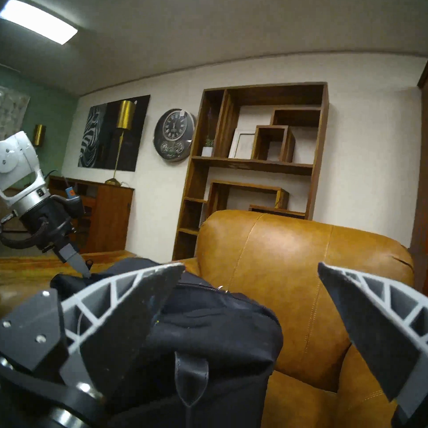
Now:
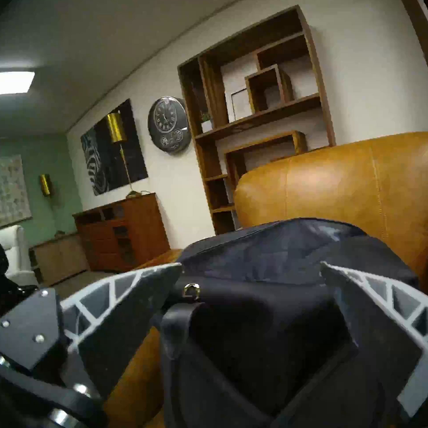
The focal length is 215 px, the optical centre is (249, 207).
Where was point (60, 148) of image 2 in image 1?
[67, 108]
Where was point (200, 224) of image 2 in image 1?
[162, 237]
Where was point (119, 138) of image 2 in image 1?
[124, 125]
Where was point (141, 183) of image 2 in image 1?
[125, 174]
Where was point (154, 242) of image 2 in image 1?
[112, 237]
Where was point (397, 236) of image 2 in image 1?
[323, 320]
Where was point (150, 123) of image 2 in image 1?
[158, 125]
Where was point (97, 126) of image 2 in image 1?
[110, 104]
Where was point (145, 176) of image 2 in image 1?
[132, 170]
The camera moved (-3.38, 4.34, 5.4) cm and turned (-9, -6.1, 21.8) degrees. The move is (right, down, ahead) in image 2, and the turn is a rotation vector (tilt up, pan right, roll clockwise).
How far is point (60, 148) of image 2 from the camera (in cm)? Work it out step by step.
In image 1: (67, 108)
Lens distortion: too large to triangulate
Depth by eye ~ 340.2 cm
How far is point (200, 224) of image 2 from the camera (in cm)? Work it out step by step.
In image 1: (162, 237)
Lens distortion: small
Corrected for the turn = (162, 237) rotated by (9, 6.1, -21.8) degrees = (199, 228)
Disparity in y = 228 - 224 = 4 px, too small to triangulate
Depth by eye ~ 239.2 cm
